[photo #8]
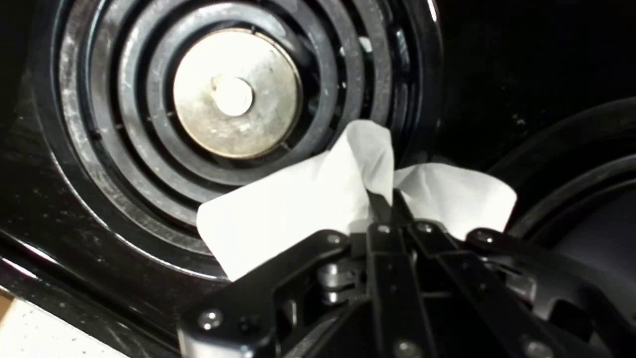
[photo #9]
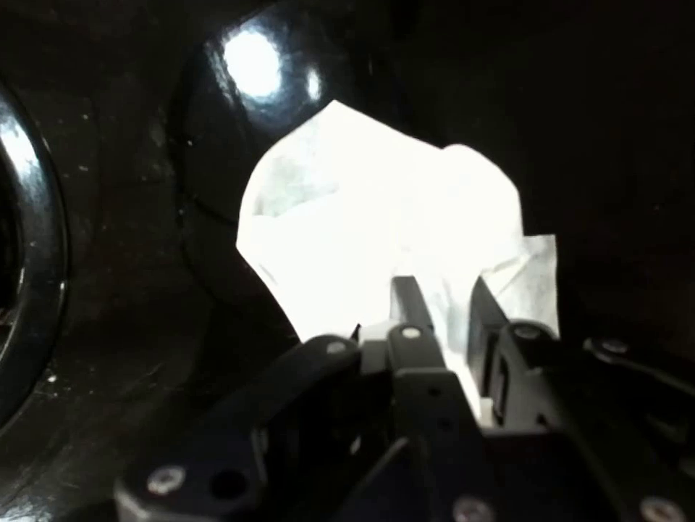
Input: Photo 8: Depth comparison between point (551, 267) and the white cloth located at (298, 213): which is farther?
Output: The white cloth located at (298, 213)
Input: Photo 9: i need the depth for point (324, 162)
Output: Around 179 mm
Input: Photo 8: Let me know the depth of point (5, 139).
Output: Around 170 mm
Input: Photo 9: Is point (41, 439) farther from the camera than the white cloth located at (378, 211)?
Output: Yes
